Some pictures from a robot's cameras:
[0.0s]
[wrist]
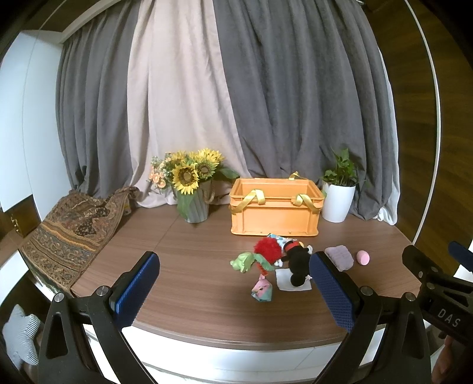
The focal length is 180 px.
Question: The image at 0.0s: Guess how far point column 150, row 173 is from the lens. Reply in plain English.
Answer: From the lens, point column 150, row 173 is about 55.8 cm away.

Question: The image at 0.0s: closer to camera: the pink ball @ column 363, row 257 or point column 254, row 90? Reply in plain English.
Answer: In the depth comparison of the pink ball @ column 363, row 257 and point column 254, row 90, the closer one is the pink ball @ column 363, row 257.

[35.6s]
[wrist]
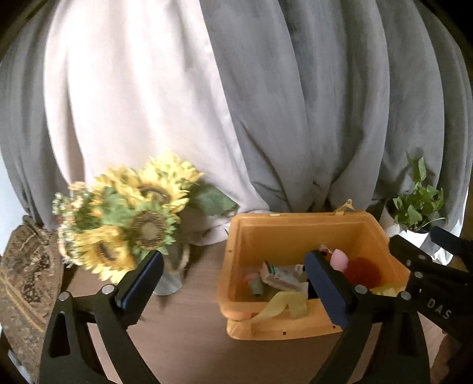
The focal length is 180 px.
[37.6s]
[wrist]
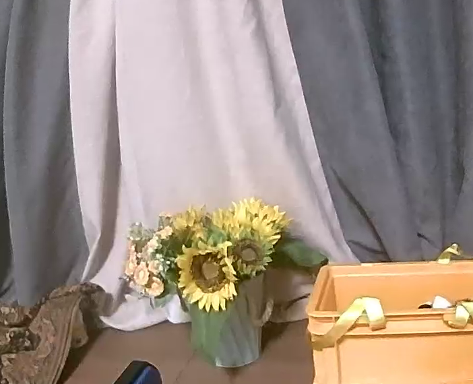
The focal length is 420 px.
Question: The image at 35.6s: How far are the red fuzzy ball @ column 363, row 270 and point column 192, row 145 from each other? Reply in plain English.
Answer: From the red fuzzy ball @ column 363, row 270 to point column 192, row 145 it is 37.9 cm.

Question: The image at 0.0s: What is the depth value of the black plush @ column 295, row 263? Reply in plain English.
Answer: The depth of the black plush @ column 295, row 263 is 40.0 cm.

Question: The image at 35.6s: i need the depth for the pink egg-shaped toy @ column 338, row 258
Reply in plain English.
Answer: The pink egg-shaped toy @ column 338, row 258 appears at a camera distance of 27.2 cm.

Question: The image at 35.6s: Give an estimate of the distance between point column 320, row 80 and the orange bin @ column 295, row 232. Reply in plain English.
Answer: The vector from point column 320, row 80 to the orange bin @ column 295, row 232 has a length of 28.7 cm.

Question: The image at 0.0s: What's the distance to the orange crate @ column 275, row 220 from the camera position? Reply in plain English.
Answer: The orange crate @ column 275, row 220 has a depth from the camera of 55.5 cm.

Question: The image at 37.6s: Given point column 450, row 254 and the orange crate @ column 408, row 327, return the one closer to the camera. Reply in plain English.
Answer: Looking at point column 450, row 254 and the orange crate @ column 408, row 327, the camera sits closer to the orange crate @ column 408, row 327.

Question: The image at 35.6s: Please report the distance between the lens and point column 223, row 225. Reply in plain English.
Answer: The distance from the camera to point column 223, row 225 comes out to 46.6 cm.

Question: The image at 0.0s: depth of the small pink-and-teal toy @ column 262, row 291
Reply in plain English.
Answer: The depth of the small pink-and-teal toy @ column 262, row 291 is 33.5 cm.

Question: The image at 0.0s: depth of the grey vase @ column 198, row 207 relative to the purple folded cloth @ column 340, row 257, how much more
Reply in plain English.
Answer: Measured from the camera, the grey vase @ column 198, row 207 sits behind the purple folded cloth @ column 340, row 257 by 25.4 cm.

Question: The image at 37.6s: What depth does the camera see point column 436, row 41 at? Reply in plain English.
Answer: In camera coordinates, point column 436, row 41 has a depth of 62.9 cm.

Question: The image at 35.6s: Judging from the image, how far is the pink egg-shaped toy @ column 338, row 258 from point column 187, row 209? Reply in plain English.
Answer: From the pink egg-shaped toy @ column 338, row 258 to point column 187, row 209 it is 32.3 cm.

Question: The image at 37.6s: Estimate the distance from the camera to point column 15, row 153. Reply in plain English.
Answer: The camera depth at point column 15, row 153 is 81.7 cm.

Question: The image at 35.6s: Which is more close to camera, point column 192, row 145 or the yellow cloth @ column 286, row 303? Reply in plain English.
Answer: Of point column 192, row 145 and the yellow cloth @ column 286, row 303, the lower depth value goes to the yellow cloth @ column 286, row 303.

